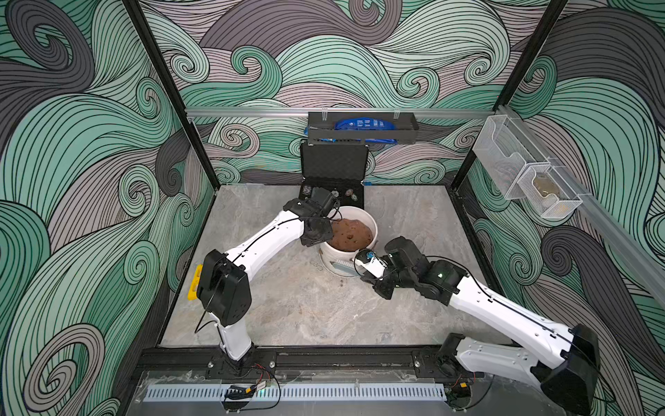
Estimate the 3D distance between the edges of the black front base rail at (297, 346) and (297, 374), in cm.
7.3
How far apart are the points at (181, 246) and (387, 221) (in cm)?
84.3
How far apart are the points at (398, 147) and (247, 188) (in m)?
0.737
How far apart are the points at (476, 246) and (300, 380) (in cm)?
84.5
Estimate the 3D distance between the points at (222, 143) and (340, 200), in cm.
57.5
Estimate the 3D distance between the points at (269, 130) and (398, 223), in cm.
67.6
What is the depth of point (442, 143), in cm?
110.3
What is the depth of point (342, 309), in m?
0.858
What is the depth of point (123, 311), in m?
0.700
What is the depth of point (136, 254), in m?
0.751
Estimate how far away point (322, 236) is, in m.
0.762
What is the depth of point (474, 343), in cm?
62.0
